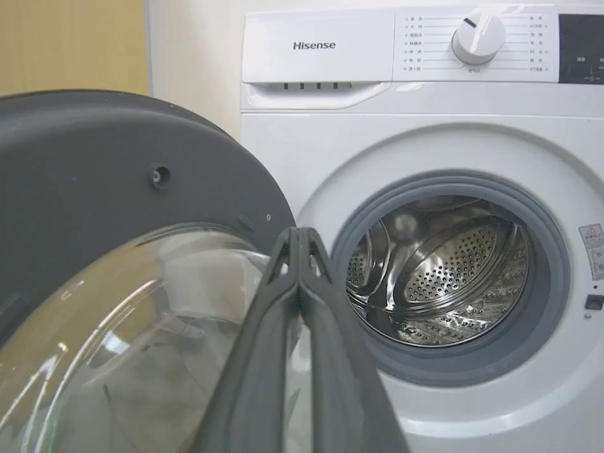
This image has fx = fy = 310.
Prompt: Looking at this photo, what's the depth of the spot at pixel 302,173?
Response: 16.5 inches

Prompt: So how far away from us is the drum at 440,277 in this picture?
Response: 30.7 inches

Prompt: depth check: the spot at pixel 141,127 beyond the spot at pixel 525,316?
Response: Nope

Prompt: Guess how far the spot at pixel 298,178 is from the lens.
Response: 16.7 inches

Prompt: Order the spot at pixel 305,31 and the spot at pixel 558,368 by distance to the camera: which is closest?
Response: The spot at pixel 305,31

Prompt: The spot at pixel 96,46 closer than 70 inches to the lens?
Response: Yep

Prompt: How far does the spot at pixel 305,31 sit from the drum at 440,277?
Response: 25.7 inches

